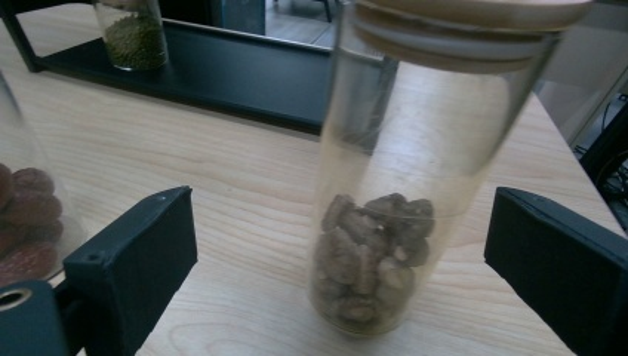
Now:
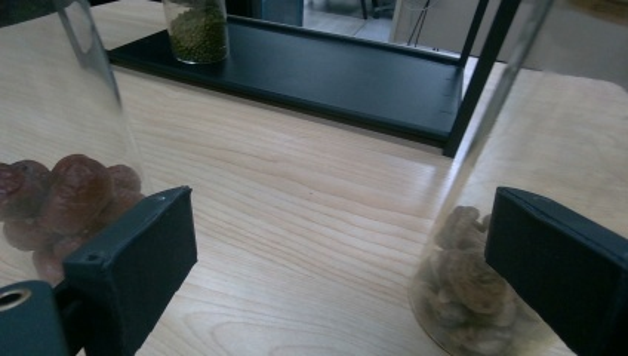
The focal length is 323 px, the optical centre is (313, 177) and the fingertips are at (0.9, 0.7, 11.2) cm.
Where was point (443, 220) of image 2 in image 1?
[326, 207]
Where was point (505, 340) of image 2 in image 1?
[370, 306]
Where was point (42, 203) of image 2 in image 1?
out of view
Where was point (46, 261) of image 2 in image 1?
out of view
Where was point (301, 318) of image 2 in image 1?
[203, 299]
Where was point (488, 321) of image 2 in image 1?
[352, 290]
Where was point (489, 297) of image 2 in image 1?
[343, 268]
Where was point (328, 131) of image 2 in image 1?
[255, 132]
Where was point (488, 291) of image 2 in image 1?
[341, 263]
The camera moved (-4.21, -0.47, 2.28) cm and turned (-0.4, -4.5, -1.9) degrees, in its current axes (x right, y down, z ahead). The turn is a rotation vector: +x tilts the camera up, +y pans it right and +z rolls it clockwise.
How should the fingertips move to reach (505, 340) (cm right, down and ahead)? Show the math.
In image 1: (370, 306)
Lens distortion: small
Without the rotation = (370, 306) rotated by (0.4, 4.5, 1.9) degrees = (392, 308)
Shift in x = 392 - 505 = -113 px
Pixels from centre = 392 - 313 = 79 px
Depth = (focal length * move right - pixels from centre * move ahead) / shift = (323 * (-4.21) - 79 * 2.28) / (-113) = (-1359.83 - 180.12) / (-113) = -1539.95 / (-113) = 13.6 cm
Right of the camera = (x - centre x) * depth / focal length = (505 - 313) * 13.6 / 323 = 8.1 cm
Down from the camera = (y - centre y) * depth / focal length = (340 - 177) * 13.6 / 323 = 6.9 cm
From the fingertips = (right, down, depth) - fingertips = (8.1, 6.9, 13.6) - (0.9, 0.7, 11.2) = (7.2, 6.2, 2.4) cm
Between the fingers? no
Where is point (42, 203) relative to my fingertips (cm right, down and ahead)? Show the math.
In image 1: out of view, so can't triangulate
Depth by eye: about 12.0 cm
Right of the camera = (x - centre x) * depth / focal length = (42 - 313) * 12.0 / 323 = -10.1 cm
Down from the camera = (y - centre y) * depth / focal length = (203 - 177) * 12.0 / 323 = 1.0 cm
From the fingertips = (right, down, depth) - fingertips = (-10.1, 1.0, 12.0) - (0.9, 0.7, 11.2) = (-11.0, 0.3, 0.8) cm
Between the fingers? no
